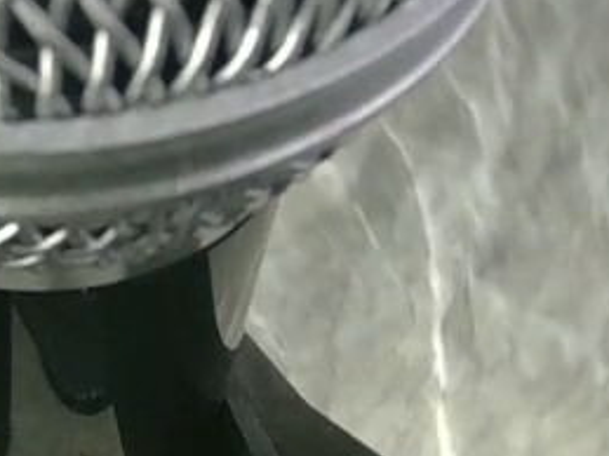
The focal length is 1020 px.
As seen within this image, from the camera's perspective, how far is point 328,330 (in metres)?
0.273

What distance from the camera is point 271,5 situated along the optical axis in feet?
0.205

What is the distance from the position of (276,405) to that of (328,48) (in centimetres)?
5.0

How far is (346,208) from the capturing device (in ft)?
0.887

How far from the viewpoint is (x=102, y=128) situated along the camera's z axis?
0.202 feet

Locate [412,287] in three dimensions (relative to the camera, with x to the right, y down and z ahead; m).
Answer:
(0.026, 0.015, 0.271)

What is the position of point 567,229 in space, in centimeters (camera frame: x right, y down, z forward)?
(6.3, 0.0, 26.9)

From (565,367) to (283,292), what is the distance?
72 millimetres

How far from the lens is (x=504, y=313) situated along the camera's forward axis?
271mm

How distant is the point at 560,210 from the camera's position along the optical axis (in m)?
0.268

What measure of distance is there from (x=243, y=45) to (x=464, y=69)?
0.689 ft

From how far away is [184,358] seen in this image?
0.100 meters

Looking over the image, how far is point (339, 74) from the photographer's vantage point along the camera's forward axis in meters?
0.066

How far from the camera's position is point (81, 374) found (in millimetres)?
96

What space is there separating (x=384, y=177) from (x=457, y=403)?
2.39 inches

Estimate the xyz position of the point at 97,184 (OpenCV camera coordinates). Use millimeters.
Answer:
(-13, -3, 63)
